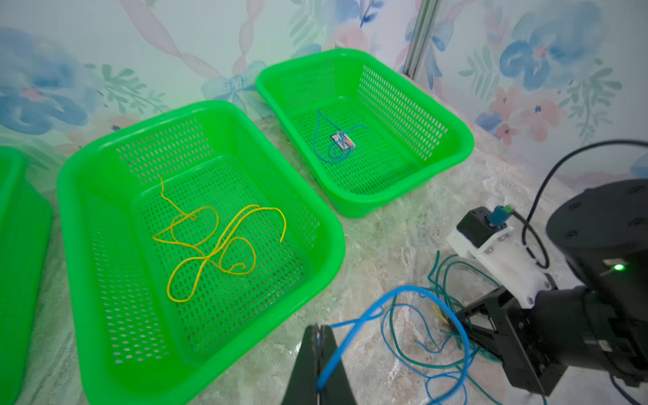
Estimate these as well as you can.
**Question:** Tell me how far into the scene the spot at [165, 150] sits, measured from the camera. Answer in m. Roughly is fine.
**Answer:** 0.39

**Question:** Where along the depth axis is the spot at [478, 336], counting from the camera? Answer in m. Roughly is fine.
**Answer:** 0.26

**Question:** Estimate, in the real 3D scene, the distance from the spot at [500, 151] to the spot at [347, 163]. Answer in m. Roughly is fine.
**Answer:** 0.33

**Question:** Of the spot at [92, 334] and the spot at [56, 103], which one is farther from the camera?
**Answer:** spot at [56, 103]

**Question:** Tell me which of the spot at [500, 151] and the spot at [577, 308] is more distant from the lens.
**Answer:** spot at [500, 151]

**Question:** What's the distance between the spot at [577, 308] and the spot at [478, 336]? Answer in m. Roughly is fine.
**Answer:** 0.11

**Question:** How far is it from the spot at [56, 103] over to the spot at [165, 150]? Answer in m. Roughly is fine.
**Answer:** 0.17

